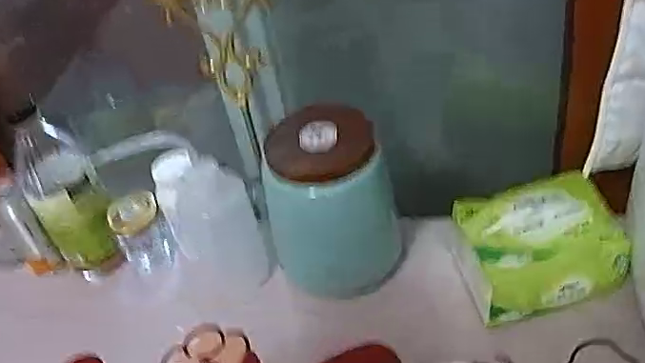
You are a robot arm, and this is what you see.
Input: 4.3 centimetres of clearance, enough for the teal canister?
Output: no
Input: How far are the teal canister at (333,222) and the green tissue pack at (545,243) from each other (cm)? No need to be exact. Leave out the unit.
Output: 17
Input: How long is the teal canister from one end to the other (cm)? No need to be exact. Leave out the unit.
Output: 17
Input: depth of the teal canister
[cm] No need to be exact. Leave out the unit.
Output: 45
